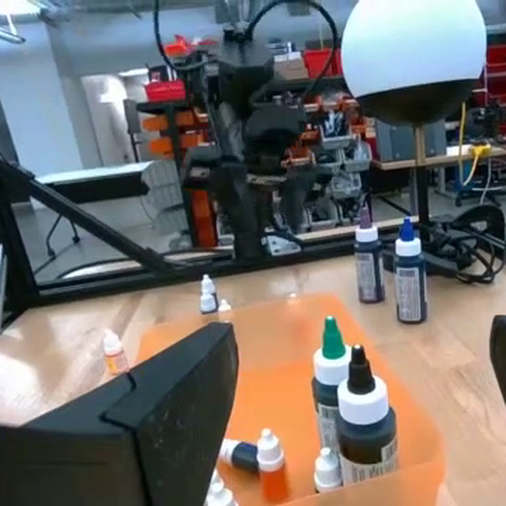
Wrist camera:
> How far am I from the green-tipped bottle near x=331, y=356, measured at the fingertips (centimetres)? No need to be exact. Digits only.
18
